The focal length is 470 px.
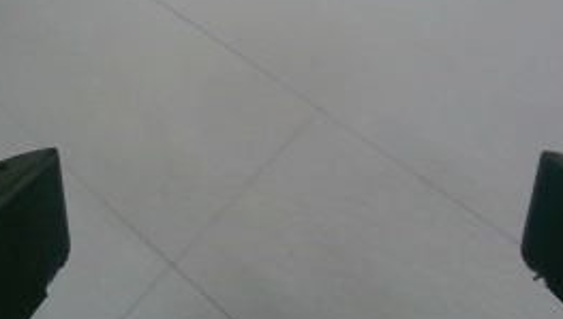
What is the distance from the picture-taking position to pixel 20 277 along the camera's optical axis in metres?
0.073

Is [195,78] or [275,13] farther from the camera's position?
[275,13]

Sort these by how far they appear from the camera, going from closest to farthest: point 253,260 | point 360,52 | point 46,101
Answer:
point 253,260 < point 46,101 < point 360,52

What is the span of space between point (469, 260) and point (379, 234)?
0.113 feet

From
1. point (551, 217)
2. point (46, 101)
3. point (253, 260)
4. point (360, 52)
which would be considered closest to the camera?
point (551, 217)

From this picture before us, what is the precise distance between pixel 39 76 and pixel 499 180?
21.0 cm

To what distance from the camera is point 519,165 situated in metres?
0.203

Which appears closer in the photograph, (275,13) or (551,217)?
(551,217)

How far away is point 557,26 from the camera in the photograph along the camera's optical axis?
0.787 ft

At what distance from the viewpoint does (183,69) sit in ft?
0.708

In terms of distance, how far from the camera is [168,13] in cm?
23.1

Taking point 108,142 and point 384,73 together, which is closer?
point 108,142

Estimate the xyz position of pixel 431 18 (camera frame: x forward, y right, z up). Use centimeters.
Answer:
(23.8, 7.5, 7.2)

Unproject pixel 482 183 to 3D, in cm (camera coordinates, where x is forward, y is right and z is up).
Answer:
(19.8, 8.2, -0.9)

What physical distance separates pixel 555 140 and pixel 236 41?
0.150 meters

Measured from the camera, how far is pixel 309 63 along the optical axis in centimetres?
22.1

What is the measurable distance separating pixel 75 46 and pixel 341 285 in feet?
0.542

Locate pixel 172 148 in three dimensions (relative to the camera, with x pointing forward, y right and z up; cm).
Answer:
(19.7, -4.7, 0.5)

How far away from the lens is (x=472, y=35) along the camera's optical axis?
0.235 m

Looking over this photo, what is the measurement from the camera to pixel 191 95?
210 mm

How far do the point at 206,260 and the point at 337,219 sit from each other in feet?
0.175

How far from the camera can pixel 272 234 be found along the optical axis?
183mm

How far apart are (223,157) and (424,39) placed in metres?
0.117
